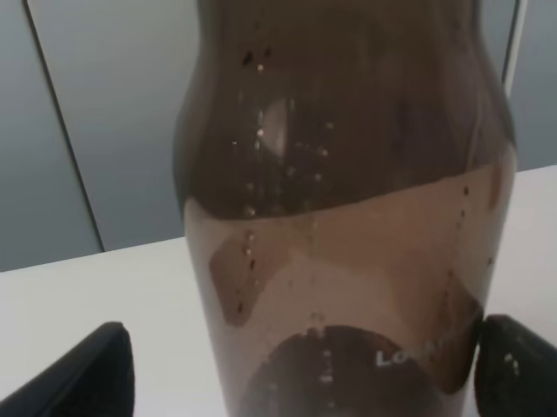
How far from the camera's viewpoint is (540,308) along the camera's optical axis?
0.27 meters

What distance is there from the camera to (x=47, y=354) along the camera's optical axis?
10.61 inches

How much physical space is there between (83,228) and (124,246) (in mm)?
42

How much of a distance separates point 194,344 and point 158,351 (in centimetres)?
1.8

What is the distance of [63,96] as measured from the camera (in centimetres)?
43.3

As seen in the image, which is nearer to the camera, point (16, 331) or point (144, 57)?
point (16, 331)

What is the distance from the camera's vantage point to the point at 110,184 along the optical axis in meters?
0.48

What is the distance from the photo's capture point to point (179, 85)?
450 millimetres

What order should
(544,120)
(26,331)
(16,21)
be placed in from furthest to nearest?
(544,120)
(16,21)
(26,331)

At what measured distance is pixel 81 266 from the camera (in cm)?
32.8

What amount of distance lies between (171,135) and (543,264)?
0.31m

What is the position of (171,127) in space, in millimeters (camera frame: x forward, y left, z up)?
(468, 93, 69)

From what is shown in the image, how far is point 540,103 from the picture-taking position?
0.54m

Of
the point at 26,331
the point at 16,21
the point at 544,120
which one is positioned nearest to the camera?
the point at 26,331

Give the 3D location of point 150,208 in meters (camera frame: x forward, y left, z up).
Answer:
(0.508, 0.121, -0.003)

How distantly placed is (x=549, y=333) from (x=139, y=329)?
0.676 ft

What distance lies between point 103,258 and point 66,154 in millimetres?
167

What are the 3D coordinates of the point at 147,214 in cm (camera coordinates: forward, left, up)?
(51.1, 12.5, -0.8)

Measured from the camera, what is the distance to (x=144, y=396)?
24.5cm

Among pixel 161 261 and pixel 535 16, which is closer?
pixel 161 261

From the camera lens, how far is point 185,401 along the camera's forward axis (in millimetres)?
241

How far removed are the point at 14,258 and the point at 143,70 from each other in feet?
0.72

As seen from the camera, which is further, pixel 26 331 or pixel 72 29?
pixel 72 29
